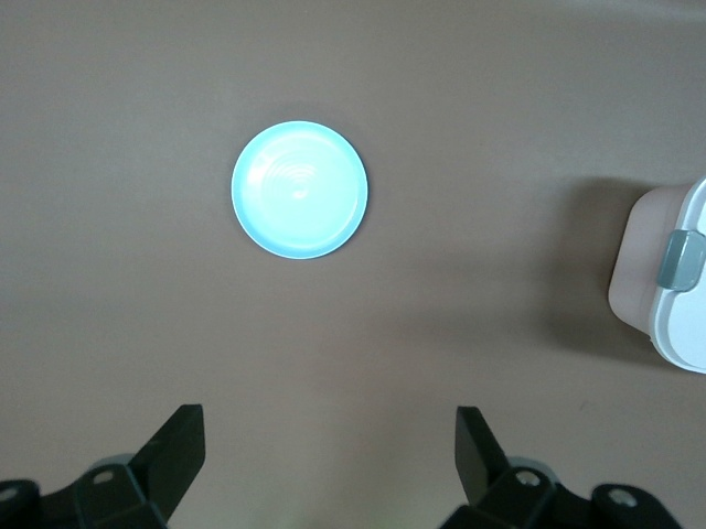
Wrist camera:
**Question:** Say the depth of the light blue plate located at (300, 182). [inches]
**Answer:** 23.3 in.

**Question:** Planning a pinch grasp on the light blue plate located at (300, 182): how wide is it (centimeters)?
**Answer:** 18.5 cm.

